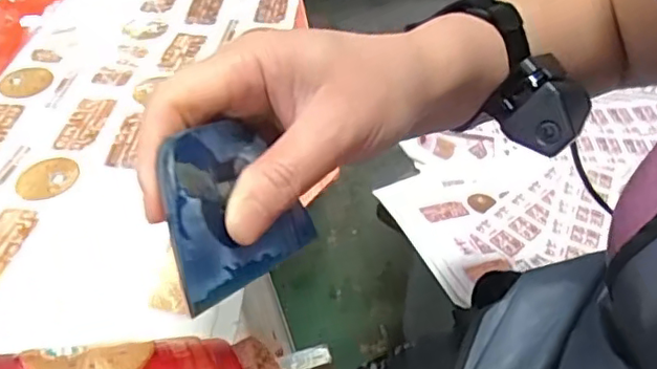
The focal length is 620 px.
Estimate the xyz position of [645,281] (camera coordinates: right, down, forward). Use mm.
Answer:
(122, 37, 238)

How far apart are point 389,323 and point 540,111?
3.102ft

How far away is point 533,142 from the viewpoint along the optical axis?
0.302 meters

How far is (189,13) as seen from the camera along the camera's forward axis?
0.557 m

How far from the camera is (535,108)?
0.300 metres

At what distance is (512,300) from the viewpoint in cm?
38.4

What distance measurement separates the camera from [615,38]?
383mm

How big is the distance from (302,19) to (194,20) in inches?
3.74

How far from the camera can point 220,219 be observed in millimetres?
221

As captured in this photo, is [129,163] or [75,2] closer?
[129,163]

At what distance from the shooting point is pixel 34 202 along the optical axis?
373 mm

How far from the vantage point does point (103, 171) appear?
0.397m

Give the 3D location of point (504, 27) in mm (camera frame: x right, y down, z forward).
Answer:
(90, -80, 318)

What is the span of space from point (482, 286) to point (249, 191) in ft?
0.958

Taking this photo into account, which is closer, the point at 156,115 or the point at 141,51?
the point at 156,115

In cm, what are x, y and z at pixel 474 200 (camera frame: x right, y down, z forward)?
(17.9, 2.0, 76.4)

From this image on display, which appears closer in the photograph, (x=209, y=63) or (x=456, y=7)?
(x=209, y=63)

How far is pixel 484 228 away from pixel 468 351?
1.171ft

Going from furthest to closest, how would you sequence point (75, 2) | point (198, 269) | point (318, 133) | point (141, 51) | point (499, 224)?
point (499, 224)
point (75, 2)
point (141, 51)
point (318, 133)
point (198, 269)

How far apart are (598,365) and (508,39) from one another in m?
0.164

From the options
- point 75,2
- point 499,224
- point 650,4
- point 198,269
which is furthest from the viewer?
point 499,224

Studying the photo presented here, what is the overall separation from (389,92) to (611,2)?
202 mm

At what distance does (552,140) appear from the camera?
0.299 metres
